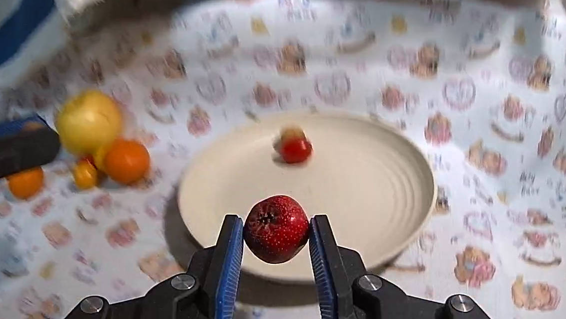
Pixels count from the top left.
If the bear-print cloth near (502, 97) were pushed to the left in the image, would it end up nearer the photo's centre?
Yes.
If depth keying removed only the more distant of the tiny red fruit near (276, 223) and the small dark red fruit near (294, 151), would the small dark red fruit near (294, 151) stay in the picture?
No.
